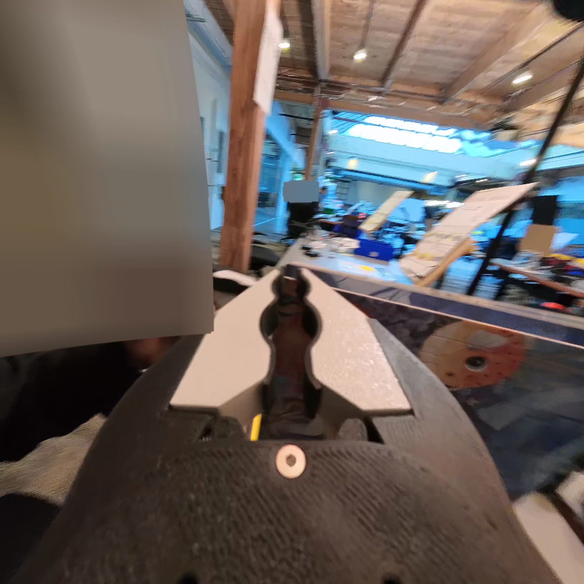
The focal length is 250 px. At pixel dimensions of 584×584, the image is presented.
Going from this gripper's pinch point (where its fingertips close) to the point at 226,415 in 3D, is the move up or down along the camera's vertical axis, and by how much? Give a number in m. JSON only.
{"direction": "down", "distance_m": 0.046}

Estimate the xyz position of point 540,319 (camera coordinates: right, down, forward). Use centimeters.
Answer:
(19.6, 2.2, 19.3)

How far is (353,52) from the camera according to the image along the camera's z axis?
4.22 meters

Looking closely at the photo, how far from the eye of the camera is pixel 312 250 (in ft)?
5.20

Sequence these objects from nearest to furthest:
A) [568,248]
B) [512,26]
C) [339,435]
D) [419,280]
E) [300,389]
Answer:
1. [339,435]
2. [300,389]
3. [419,280]
4. [512,26]
5. [568,248]

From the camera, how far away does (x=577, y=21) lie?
37.87 inches

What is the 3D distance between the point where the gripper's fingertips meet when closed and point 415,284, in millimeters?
884

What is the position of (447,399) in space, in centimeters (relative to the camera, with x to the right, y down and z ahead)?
(4.2, 2.9, 6.6)

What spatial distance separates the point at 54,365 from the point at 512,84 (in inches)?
271.04

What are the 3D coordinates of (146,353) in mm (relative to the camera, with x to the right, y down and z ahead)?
(-150, 64, 253)

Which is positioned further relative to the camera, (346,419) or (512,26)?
(512,26)

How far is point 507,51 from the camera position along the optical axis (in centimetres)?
318.7

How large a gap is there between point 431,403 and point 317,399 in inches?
1.20

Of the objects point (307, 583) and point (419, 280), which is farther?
point (419, 280)

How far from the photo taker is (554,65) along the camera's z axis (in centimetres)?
370.1

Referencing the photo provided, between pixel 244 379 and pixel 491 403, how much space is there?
0.562 ft

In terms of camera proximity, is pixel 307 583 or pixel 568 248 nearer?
pixel 307 583

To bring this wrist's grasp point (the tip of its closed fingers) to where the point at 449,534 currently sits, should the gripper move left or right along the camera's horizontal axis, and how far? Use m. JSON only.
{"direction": "right", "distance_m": 0.026}

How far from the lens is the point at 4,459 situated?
0.27 m

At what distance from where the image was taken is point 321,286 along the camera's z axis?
0.375 feet

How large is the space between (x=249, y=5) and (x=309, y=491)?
6.276 feet

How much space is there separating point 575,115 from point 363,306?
7.48 m

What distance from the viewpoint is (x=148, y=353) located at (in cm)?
25.2

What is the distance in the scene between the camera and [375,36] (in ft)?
12.27

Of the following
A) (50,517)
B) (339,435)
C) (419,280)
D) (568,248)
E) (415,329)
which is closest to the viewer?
(339,435)

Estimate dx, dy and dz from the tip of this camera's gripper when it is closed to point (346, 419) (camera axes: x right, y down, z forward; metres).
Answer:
(0.015, 0.049, -0.086)

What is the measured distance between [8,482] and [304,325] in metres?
0.94
